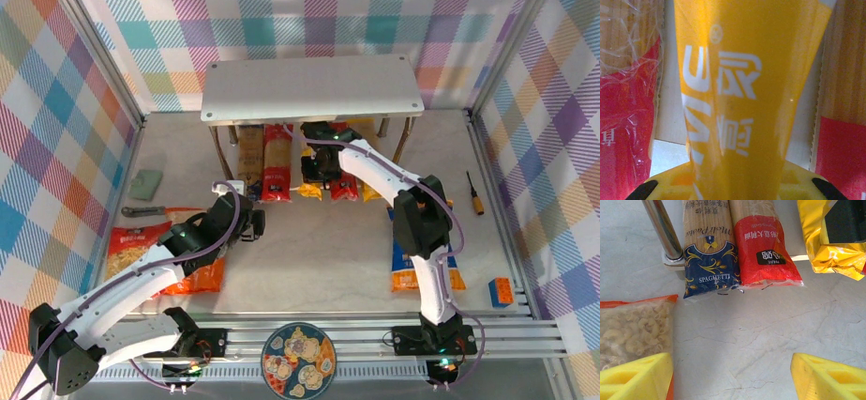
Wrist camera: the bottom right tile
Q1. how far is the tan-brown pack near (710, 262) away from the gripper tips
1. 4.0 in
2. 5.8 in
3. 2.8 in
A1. 2.

